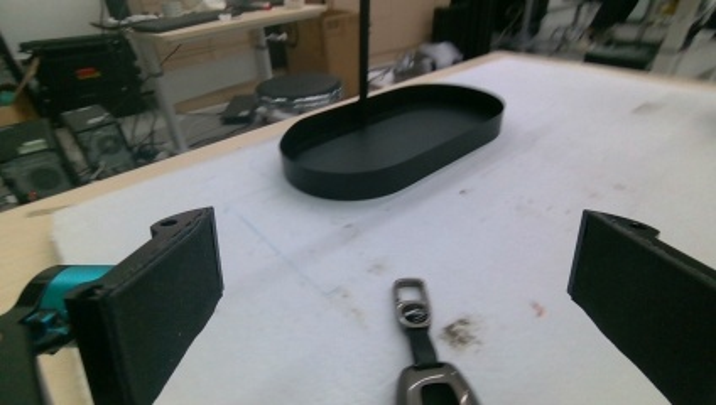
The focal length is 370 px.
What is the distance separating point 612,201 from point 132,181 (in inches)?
19.61

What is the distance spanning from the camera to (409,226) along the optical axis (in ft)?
1.00

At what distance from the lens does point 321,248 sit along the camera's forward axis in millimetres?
286

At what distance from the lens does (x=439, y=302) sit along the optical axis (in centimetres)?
23.7

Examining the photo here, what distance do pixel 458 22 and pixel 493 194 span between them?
3112 mm

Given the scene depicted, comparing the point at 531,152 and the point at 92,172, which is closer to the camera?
the point at 531,152

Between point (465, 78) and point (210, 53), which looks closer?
point (465, 78)

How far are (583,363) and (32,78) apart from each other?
2.78 metres

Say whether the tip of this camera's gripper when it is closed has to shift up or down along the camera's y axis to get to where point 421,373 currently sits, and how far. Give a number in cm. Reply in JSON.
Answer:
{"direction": "down", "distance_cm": 7.8}

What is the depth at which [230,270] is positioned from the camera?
268mm

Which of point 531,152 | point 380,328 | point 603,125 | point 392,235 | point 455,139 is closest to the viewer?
point 380,328

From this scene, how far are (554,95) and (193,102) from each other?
2411 mm

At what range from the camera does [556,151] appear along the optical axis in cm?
40.4

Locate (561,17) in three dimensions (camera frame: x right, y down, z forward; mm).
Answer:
(1956, -1782, 3499)

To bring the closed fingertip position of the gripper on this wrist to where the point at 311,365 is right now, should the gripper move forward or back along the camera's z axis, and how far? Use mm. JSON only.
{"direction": "forward", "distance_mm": 91}

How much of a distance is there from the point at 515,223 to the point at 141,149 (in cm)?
200.5

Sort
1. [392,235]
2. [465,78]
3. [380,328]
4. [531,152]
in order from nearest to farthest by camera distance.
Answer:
[380,328]
[392,235]
[531,152]
[465,78]

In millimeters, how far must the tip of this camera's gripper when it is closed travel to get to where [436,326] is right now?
134

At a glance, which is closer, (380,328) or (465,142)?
(380,328)

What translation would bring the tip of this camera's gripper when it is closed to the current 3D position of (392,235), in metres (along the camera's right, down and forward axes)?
(0.018, 0.019, 0.182)

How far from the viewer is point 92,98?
2249 millimetres

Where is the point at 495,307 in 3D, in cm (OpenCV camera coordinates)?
(8.7, 6.7, 23.2)

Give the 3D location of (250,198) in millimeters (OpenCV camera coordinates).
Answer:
(-103, -4, 350)

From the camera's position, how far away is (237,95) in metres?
2.57

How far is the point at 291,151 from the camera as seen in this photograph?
16.20 inches

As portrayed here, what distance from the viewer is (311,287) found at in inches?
9.92

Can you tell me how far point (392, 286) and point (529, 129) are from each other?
1.032 ft
